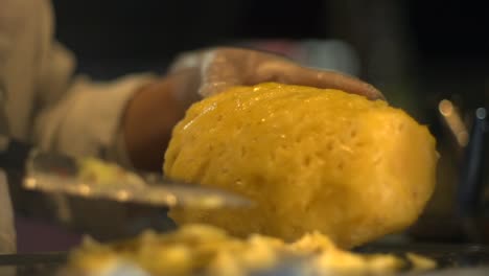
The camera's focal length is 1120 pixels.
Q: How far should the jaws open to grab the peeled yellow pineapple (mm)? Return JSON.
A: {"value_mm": 89}
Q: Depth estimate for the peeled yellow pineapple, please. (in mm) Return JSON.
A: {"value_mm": 666}
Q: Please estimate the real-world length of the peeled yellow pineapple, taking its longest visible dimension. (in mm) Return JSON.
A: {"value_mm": 160}
